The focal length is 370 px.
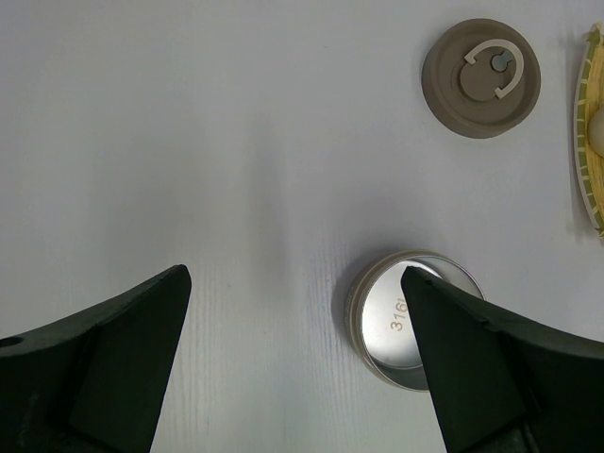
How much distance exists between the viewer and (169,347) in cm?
12.5

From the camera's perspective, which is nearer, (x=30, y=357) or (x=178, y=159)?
(x=30, y=357)

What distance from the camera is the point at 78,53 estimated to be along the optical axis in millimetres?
327

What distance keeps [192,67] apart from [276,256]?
0.625 feet

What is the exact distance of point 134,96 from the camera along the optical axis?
330 mm

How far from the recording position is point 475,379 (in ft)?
0.30

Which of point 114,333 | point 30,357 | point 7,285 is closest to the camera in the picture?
point 30,357

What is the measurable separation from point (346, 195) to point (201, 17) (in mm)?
216

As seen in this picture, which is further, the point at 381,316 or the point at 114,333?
the point at 381,316

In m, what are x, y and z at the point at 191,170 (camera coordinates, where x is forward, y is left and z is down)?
(0.330, 0.101, -0.054)

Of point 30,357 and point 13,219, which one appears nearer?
point 30,357

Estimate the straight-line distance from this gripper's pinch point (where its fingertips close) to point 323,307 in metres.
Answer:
0.19

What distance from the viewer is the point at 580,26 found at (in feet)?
1.27

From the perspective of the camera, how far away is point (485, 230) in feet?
1.18

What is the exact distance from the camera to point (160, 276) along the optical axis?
0.424ft

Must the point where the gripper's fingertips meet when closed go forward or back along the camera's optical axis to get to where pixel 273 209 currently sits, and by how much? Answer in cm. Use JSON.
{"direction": "forward", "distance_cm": 18.7}

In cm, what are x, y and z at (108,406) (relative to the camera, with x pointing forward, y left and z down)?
(8.6, 4.6, 4.2)

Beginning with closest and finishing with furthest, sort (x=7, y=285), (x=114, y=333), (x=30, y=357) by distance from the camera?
(x=30, y=357)
(x=114, y=333)
(x=7, y=285)

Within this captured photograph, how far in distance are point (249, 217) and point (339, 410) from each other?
0.629 feet

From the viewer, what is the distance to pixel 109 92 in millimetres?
327

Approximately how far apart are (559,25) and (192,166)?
406 mm

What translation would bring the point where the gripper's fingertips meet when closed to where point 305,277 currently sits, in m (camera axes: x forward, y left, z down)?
(0.186, -0.004, 0.024)

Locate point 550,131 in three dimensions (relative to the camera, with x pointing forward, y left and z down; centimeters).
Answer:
(37.5, -25.5, -10.1)

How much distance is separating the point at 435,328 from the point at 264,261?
22.8cm

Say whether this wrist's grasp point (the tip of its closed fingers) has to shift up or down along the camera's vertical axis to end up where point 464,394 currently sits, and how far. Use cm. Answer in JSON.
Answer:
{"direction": "down", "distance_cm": 2.4}

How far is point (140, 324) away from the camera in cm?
10.2

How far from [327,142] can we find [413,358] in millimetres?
216
